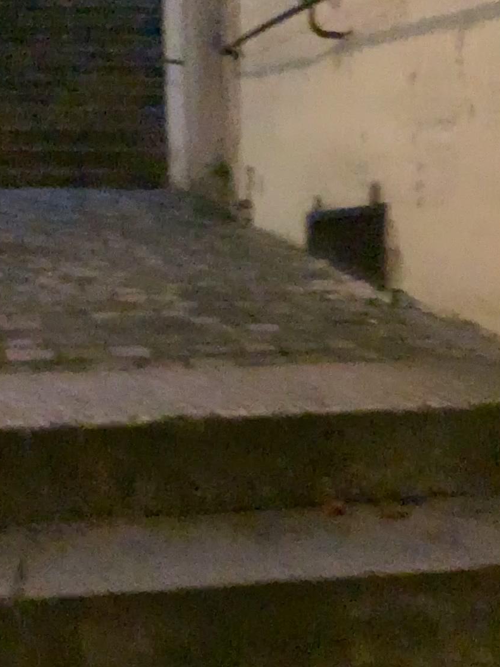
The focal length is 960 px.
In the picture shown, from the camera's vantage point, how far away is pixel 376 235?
9.23ft

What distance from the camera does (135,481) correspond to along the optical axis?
1507mm

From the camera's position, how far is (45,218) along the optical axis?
4251mm

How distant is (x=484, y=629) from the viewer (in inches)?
52.7

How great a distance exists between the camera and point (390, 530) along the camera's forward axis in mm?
1422

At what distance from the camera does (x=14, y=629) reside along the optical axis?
123 cm

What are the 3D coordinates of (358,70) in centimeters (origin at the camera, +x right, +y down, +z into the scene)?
(32, -78, 291)

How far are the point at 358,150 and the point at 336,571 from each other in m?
1.86

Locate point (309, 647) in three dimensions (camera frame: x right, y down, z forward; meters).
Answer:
(0.08, 0.43, 1.29)

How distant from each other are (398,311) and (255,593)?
1.28 meters

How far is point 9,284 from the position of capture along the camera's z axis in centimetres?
270

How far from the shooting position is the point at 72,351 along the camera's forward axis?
1.92m

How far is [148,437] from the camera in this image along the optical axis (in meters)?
1.53

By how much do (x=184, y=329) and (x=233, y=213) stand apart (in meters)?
2.31

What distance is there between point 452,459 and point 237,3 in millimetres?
3289

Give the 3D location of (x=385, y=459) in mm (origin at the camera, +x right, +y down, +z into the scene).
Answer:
(228, 212, 1598)
